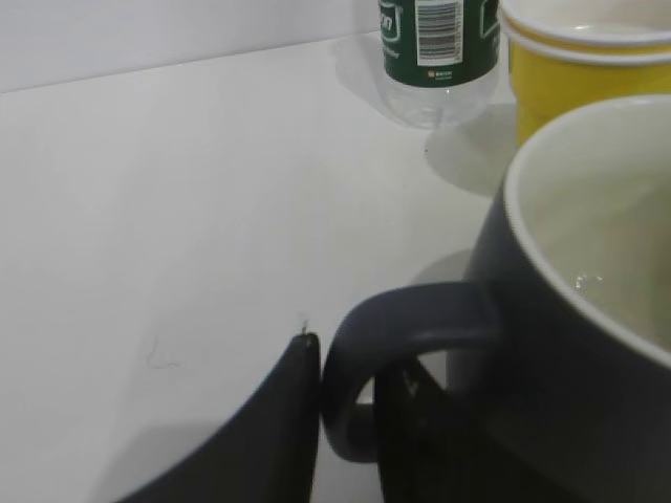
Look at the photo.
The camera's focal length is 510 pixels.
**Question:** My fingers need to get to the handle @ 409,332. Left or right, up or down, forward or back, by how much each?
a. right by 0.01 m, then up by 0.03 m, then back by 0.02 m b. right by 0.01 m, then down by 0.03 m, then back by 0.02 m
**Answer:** a.

